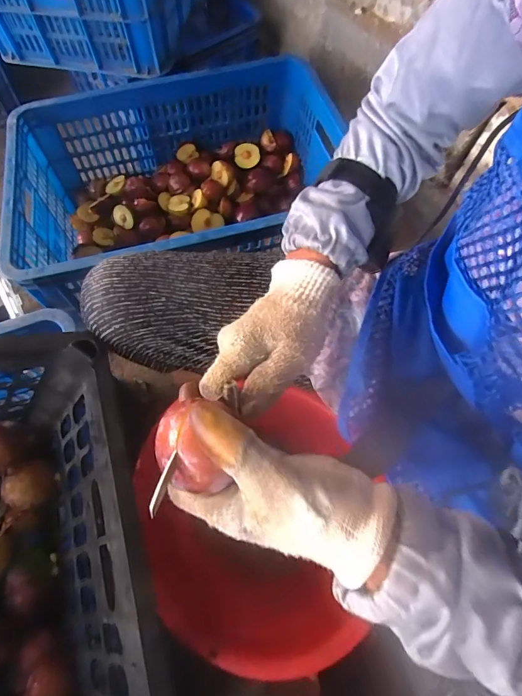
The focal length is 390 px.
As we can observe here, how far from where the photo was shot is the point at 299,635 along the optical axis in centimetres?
46.8

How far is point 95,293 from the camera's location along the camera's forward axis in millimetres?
349

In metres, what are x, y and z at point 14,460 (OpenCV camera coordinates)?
(-0.278, 0.118, 0.442)

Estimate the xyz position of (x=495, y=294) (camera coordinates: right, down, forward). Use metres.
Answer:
(0.127, -0.034, 0.231)

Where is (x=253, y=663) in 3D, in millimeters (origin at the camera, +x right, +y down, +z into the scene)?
(-14, 290, 450)

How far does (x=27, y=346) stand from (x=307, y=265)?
0.840 feet

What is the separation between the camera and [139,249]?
1.626 ft

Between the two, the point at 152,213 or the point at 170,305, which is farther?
the point at 152,213

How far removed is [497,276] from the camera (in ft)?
0.744

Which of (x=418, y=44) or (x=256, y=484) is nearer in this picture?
(x=256, y=484)

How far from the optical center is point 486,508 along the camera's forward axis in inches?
12.31

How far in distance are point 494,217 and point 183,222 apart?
0.627 metres

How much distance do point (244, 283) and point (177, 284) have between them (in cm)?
6.4

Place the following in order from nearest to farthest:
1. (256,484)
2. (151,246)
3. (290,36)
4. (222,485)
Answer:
(256,484) < (222,485) < (151,246) < (290,36)

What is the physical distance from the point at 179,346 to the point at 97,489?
14.4cm

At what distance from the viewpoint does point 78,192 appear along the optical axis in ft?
2.545

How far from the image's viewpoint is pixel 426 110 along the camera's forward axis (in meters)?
0.282

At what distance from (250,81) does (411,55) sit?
51.0cm

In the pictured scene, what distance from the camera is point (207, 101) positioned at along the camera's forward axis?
658mm

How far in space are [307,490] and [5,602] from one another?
40.6 cm

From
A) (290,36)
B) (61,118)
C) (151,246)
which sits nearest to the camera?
(151,246)

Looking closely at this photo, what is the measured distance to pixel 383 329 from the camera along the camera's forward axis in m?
0.393

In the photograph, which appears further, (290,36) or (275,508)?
(290,36)
